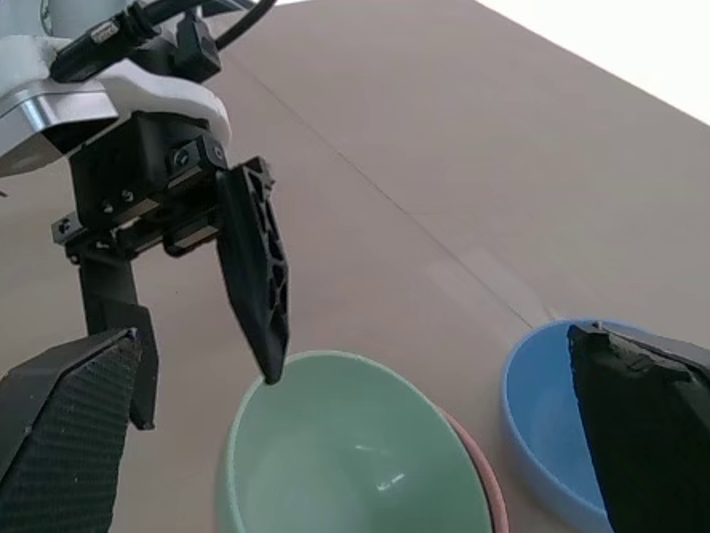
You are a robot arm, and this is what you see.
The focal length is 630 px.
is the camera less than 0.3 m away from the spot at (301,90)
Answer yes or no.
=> no
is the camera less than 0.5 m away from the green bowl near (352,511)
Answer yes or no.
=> yes
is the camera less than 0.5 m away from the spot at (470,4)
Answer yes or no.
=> no
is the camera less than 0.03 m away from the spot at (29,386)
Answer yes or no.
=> no
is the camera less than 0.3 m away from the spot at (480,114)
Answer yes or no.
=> no
